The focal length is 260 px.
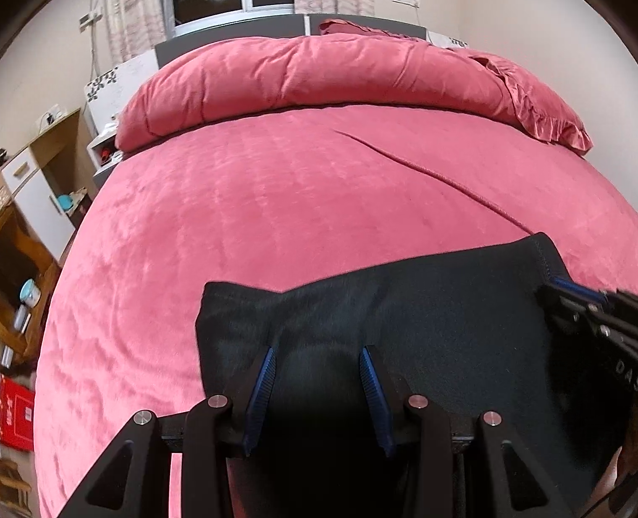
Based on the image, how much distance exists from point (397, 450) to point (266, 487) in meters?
0.07

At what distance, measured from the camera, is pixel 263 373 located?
93mm

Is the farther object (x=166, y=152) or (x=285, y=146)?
(x=166, y=152)

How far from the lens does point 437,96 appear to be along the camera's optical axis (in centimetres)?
52.3

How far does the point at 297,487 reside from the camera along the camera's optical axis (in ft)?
0.27

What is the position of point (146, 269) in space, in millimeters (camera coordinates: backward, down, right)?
(-218, 7, -173)

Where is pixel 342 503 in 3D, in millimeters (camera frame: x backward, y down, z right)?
(-76, 108, 11)

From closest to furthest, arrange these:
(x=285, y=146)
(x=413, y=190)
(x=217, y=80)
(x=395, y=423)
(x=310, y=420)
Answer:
(x=395, y=423) → (x=310, y=420) → (x=413, y=190) → (x=285, y=146) → (x=217, y=80)

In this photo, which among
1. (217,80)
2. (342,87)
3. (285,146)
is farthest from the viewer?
(342,87)

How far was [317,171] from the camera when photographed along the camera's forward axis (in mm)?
306

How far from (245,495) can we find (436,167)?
0.39 meters

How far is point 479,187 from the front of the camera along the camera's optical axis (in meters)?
0.29

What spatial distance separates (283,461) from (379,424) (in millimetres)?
55

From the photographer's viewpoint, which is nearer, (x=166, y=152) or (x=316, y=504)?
(x=316, y=504)

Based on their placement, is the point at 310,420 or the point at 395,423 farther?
the point at 310,420

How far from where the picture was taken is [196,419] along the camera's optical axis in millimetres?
60

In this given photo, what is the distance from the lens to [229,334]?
137mm

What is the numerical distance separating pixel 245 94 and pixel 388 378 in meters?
0.58

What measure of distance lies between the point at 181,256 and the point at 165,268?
0.065 ft

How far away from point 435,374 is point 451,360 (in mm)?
13

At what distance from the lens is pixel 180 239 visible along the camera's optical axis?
24.1cm

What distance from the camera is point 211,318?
0.473ft

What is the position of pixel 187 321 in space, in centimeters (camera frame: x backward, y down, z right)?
(-18.0, 4.7, -10.4)
